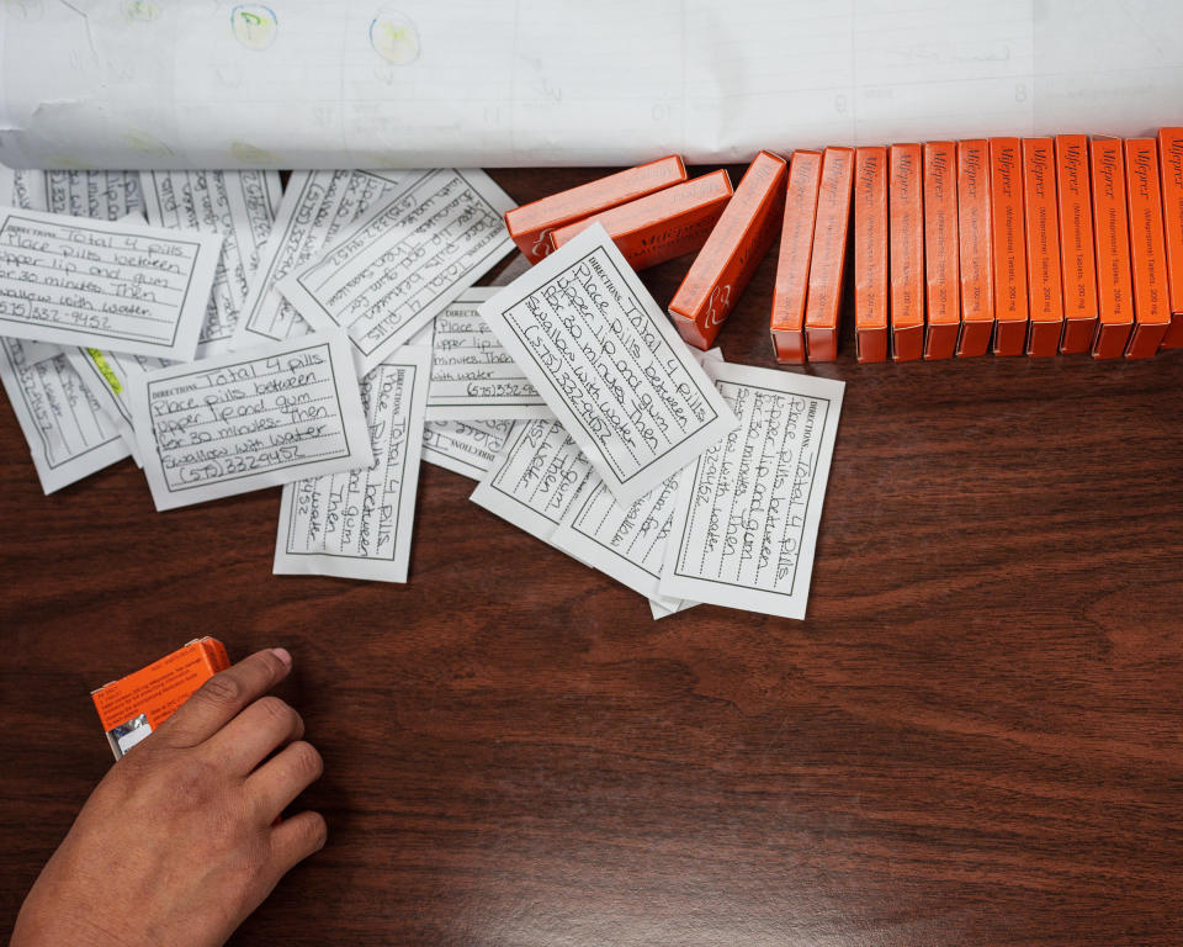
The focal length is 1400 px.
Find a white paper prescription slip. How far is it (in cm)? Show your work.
Position in the image: (609, 365)
Edge pixels: (537, 264), (683, 466)
Size in the image = √((683 − 537)² + (466 − 264)²) = 249 px
Real size ≈ 8.9 cm
Distance = focal length × real size / size in the image = 1400 × 8.9 / 249 = 50.0 cm
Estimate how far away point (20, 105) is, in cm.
52.8
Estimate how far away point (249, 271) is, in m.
0.54
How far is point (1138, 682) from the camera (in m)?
0.48
